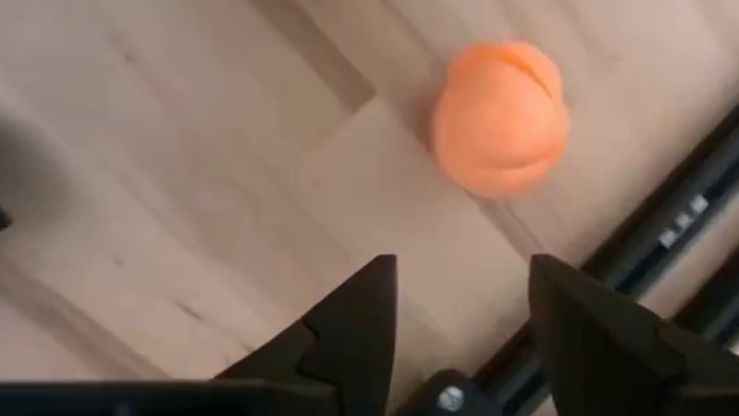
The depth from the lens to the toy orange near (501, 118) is 16.5 cm.
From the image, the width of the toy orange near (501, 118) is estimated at 4.7 cm.
